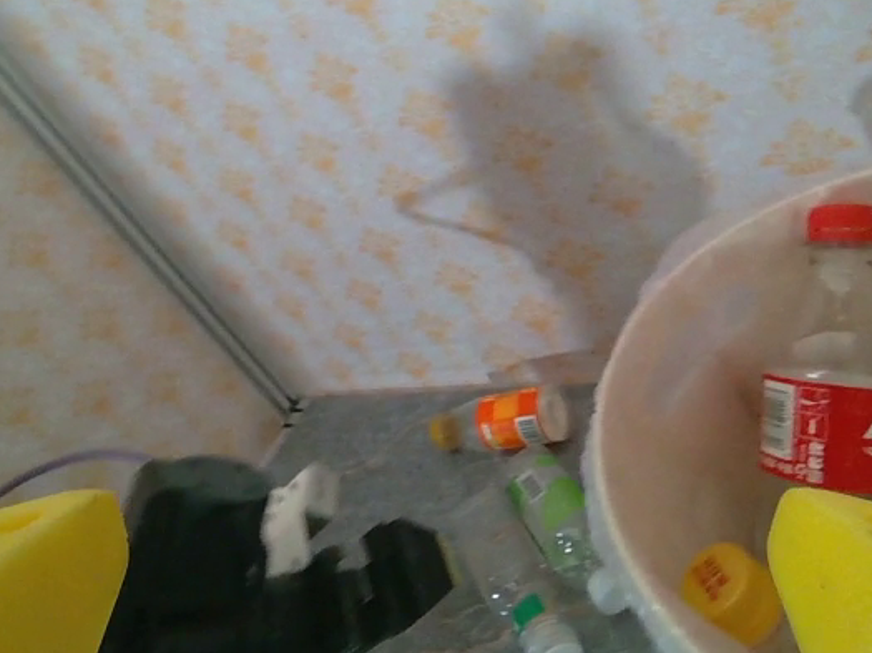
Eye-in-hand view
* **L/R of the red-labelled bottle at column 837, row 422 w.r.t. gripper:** Right
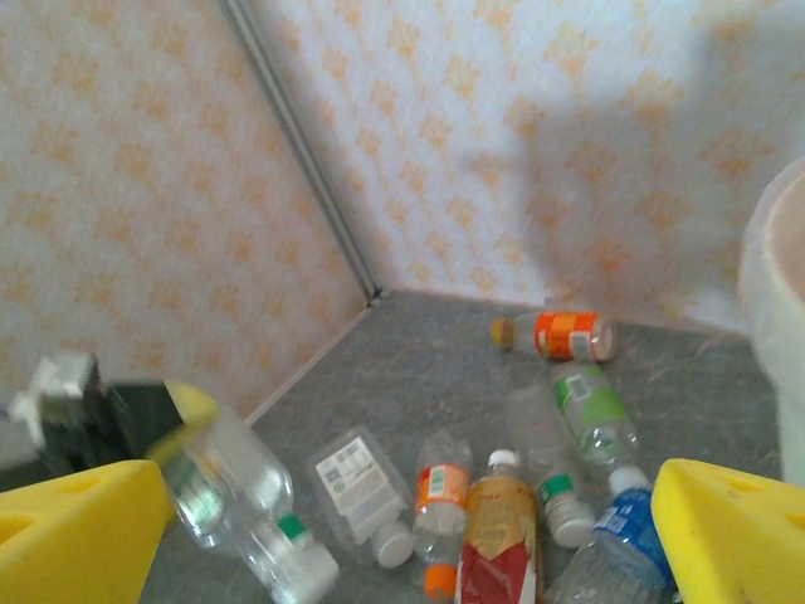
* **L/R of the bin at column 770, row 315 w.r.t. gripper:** Right
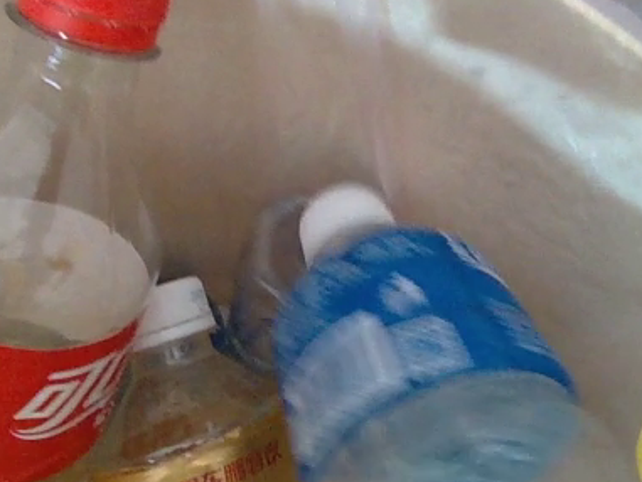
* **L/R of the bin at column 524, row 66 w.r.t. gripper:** Right
